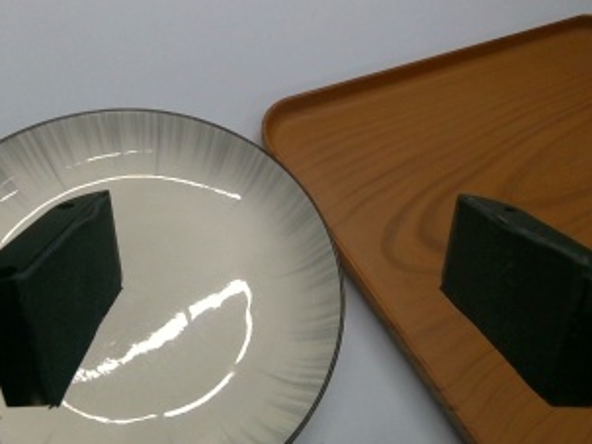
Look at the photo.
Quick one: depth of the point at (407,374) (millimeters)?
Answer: Around 203 millimeters.
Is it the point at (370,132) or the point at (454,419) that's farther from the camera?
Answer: The point at (370,132).
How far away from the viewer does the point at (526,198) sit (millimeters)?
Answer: Around 282 millimeters.
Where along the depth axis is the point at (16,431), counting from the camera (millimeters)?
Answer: Around 146 millimeters.
